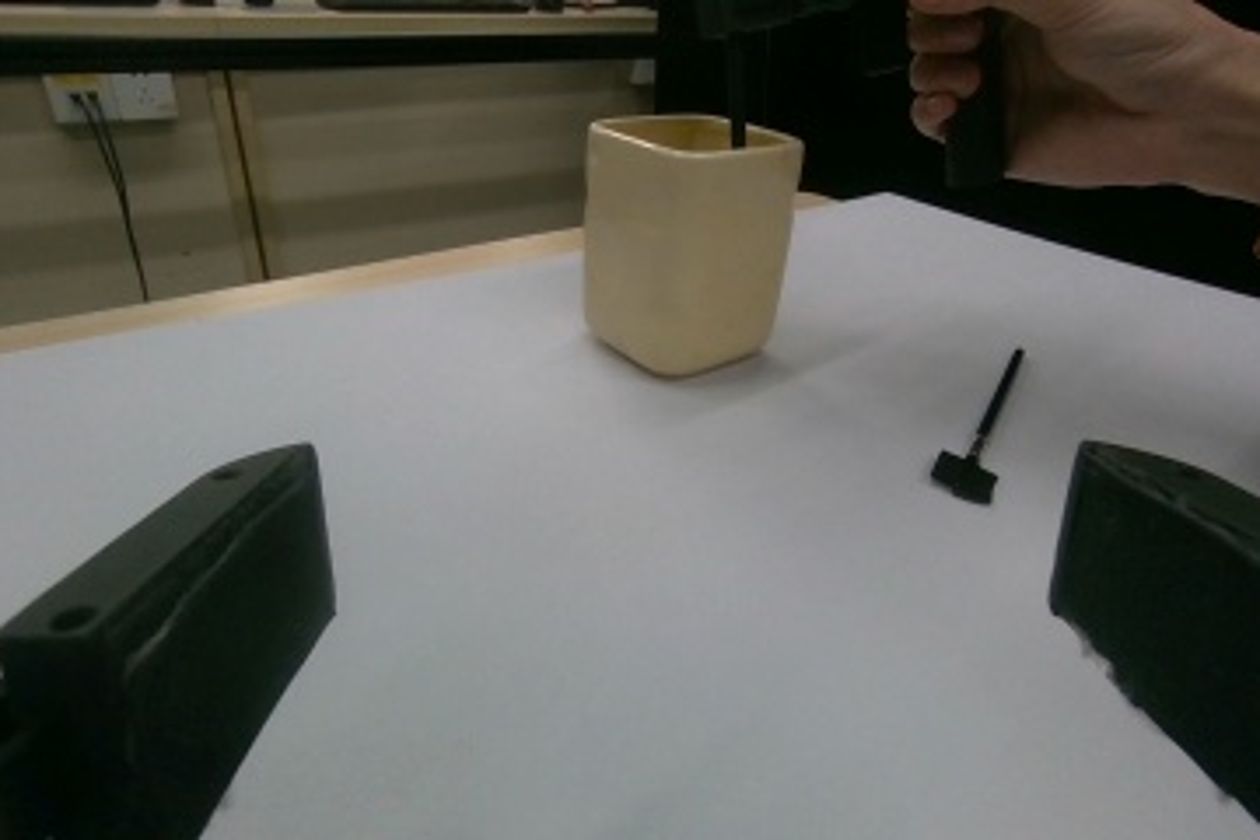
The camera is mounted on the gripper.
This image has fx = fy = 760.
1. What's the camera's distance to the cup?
It's about 337 mm away.
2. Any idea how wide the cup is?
Approximately 99 mm.
